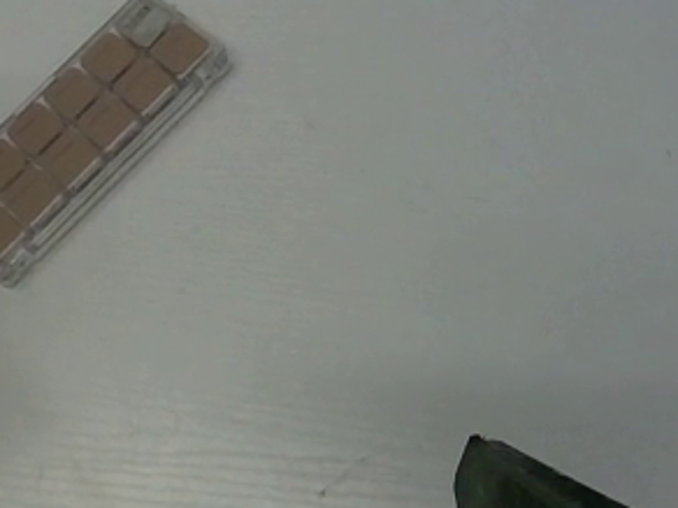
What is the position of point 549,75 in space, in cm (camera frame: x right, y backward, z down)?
(7.6, -36.2, -6.5)

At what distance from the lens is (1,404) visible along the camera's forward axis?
32.3 centimetres

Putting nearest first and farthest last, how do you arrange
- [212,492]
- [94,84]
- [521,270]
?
[212,492] < [521,270] < [94,84]

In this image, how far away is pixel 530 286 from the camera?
1.083 ft

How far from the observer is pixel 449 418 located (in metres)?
0.313

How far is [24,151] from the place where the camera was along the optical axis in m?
0.355

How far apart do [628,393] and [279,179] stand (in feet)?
0.469

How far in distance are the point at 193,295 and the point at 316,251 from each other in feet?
0.157

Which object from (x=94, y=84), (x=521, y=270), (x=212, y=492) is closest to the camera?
(x=212, y=492)

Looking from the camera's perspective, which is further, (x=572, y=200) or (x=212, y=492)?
(x=572, y=200)

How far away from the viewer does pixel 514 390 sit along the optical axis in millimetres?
316

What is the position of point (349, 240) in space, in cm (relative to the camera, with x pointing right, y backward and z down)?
(0.3, -34.1, -0.5)

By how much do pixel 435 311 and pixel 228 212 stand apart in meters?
0.086

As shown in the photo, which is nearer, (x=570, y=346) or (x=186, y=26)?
(x=570, y=346)

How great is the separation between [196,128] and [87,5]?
0.272 ft

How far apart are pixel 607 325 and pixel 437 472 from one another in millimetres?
75

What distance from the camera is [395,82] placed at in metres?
0.366

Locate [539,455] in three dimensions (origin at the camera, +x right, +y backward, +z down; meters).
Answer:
(0.064, -0.307, 0.066)

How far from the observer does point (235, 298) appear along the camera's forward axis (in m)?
0.335

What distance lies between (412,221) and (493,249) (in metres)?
0.030

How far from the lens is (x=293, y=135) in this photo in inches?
14.15

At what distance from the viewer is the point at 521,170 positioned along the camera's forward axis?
0.348 m

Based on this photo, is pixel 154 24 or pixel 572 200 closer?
pixel 572 200
